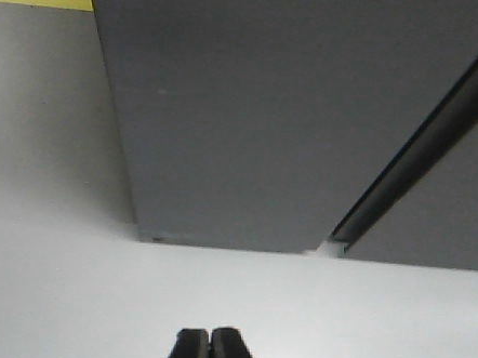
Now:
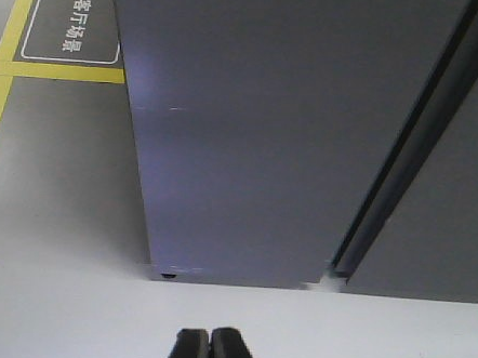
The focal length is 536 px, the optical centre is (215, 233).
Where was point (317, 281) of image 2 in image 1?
[315, 248]
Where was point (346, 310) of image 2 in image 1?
[343, 278]
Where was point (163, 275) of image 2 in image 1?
[153, 239]
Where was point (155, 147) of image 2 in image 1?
[143, 124]
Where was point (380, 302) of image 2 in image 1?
[378, 269]
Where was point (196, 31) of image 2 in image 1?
[193, 5]
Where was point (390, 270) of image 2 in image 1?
[393, 242]
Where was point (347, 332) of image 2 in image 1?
[343, 301]
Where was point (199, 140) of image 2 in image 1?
[194, 118]
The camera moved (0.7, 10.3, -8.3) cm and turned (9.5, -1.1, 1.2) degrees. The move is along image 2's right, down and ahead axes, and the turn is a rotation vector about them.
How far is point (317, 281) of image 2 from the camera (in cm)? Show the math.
Same point in image 1: (315, 248)
Lens distortion: small
Corrected for the turn = (315, 248) rotated by (-9.5, 1.1, -1.2) degrees = (329, 336)
Parallax in y = 336 - 281 = 55 px
Pixels from centre = 336 - 233 = 103 px
Depth = (focal length * move down - pixels from centre * move ahead) / parallax = (536 * 10.3 - 103 * (-8.3)) / 55 = (5520.8 - (-854.9)) / 55 = 6375.7 / 55 = 115.9 cm
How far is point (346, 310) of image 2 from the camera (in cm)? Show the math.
Same point in image 1: (343, 278)
Lens distortion: small
Corrected for the turn = (343, 278) rotated by (-9.5, 1.1, -1.2) degrees = (360, 367)
Parallax in y = 367 - 310 = 57 px
Pixels from centre = 367 - 233 = 134 px
Depth = (focal length * move down - pixels from centre * move ahead) / parallax = (536 * 10.3 - 134 * (-8.3)) / 57 = (5520.8 - (-1112.2)) / 57 = 6633 / 57 = 116.4 cm
